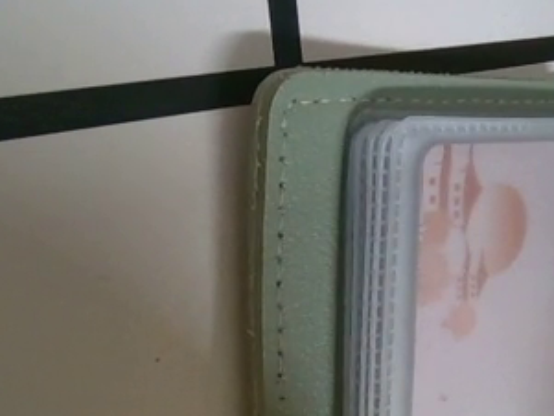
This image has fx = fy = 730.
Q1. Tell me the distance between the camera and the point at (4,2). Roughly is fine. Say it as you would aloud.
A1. seven centimetres

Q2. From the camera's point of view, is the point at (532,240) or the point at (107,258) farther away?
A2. the point at (532,240)

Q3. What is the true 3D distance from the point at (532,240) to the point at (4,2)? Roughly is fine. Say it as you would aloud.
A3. seven centimetres

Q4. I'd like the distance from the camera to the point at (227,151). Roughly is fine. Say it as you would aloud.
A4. nine centimetres

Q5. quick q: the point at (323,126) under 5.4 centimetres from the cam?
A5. nope

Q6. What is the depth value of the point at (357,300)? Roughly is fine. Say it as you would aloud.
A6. nine centimetres

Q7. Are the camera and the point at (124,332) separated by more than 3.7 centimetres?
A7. yep

